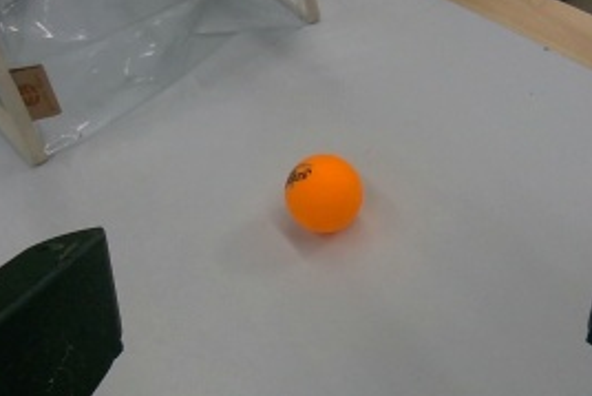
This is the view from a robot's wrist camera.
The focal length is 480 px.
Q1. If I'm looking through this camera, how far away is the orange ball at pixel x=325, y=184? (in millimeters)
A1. approx. 232 mm

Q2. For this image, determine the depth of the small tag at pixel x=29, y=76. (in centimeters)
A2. approx. 26.9 cm

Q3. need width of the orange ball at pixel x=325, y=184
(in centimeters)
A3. approx. 3.7 cm

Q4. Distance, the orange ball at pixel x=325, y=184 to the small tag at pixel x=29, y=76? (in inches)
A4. approx. 7.2 in

